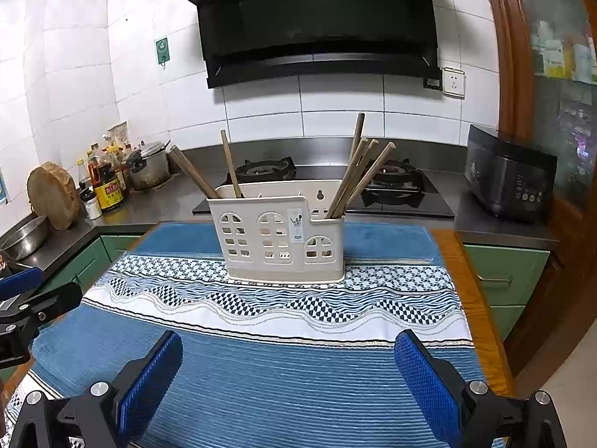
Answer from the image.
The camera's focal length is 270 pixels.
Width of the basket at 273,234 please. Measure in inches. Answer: about 7.2 in
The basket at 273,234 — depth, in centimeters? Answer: about 36.8 cm
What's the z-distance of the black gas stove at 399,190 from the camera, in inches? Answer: about 28.8 in
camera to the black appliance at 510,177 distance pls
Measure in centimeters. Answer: about 49.0 cm
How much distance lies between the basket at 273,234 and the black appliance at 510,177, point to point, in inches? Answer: about 25.1 in
